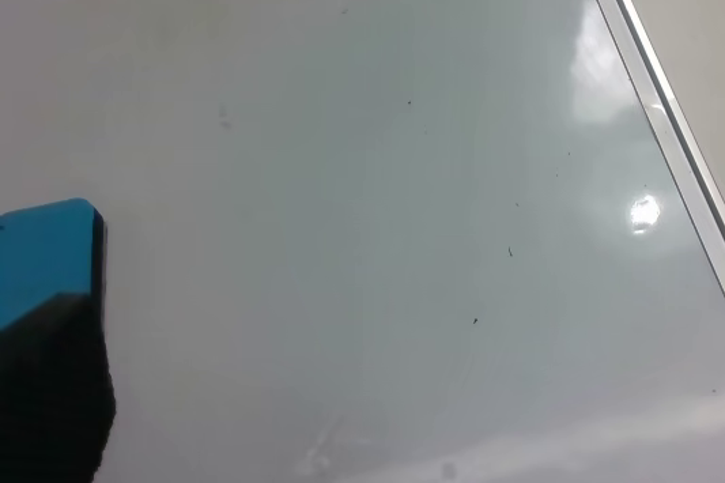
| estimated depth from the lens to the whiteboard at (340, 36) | 0.464 m. |
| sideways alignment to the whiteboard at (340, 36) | Left 0.055 m. |
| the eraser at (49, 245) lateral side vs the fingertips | Left. |
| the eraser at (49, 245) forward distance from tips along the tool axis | 0.248 m. |
